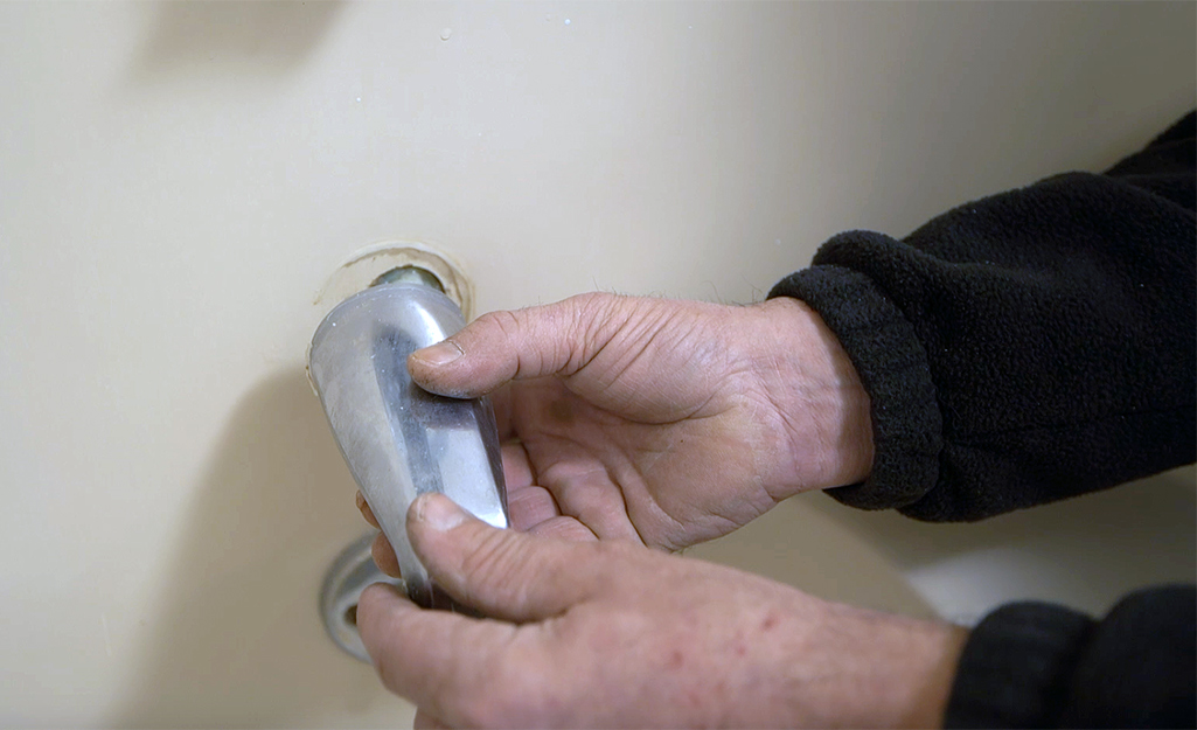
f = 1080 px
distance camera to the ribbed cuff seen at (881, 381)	42.7 cm
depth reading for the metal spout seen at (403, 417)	37.8 cm
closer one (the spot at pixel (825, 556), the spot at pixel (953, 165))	the spot at pixel (953, 165)
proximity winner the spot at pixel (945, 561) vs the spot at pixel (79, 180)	the spot at pixel (79, 180)
